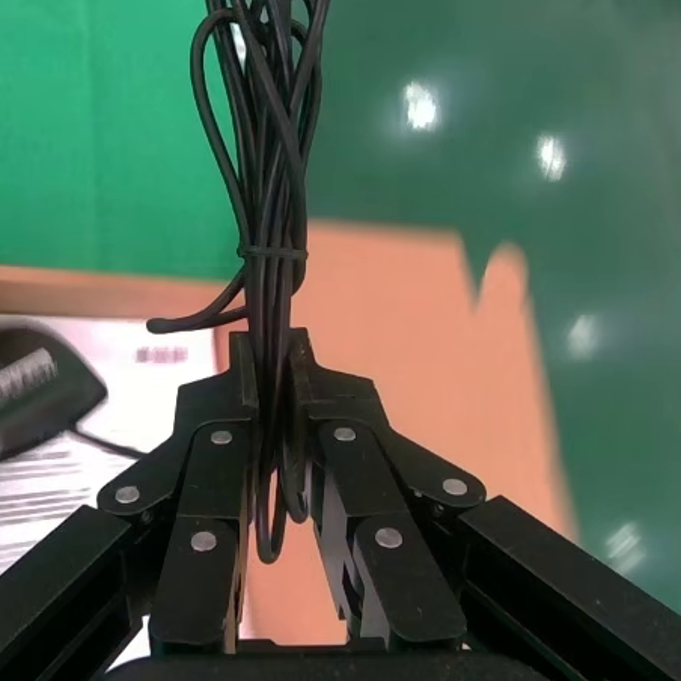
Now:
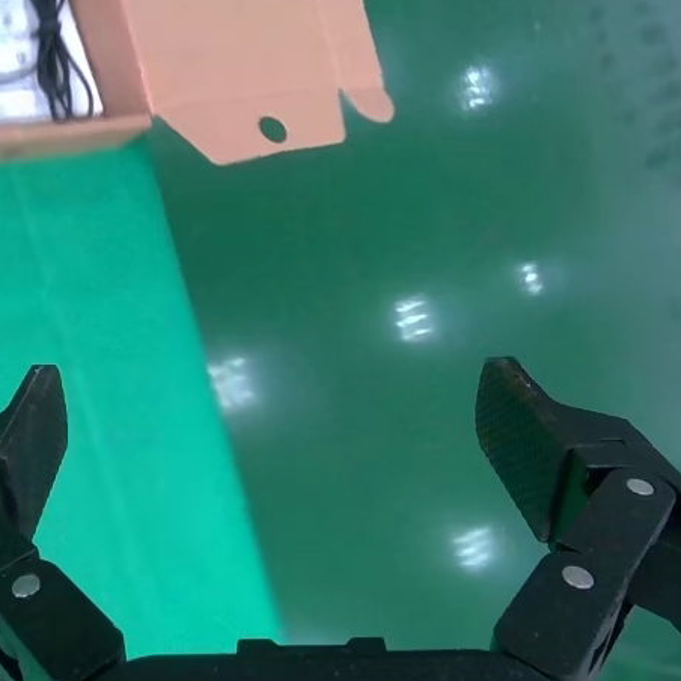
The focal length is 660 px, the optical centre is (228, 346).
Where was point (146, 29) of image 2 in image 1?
[299, 616]
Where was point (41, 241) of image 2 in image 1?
out of view
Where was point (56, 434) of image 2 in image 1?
on the gripper
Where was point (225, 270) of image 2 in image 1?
out of view
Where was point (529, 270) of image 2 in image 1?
out of view
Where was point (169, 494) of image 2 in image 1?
out of view
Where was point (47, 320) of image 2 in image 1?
out of view
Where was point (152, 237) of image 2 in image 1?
out of view
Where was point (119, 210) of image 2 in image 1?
out of view
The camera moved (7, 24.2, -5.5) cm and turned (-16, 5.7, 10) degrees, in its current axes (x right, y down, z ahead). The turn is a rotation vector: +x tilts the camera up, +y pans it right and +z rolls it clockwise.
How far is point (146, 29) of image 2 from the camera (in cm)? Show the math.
Same point in image 1: (299, 616)
Lens distortion: small
Without the rotation = (299, 616) rotated by (16, -5.7, -10) degrees = (257, 408)
Disparity in y = 408 − 29 = 379 px
Pixels from centre = 408 − 346 = 62 px
Depth = (focal length × move down − pixels from centre × move ahead) / disparity = (660 × 24.2 − 62 × (-5.5)) / 379 = (15972 − (-341)) / 379 = 16313 / 379 = 43.0 cm
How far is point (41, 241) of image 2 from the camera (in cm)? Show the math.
Same point in image 1: out of view, so can't triangulate
Depth by eye ≈ 41.9 cm
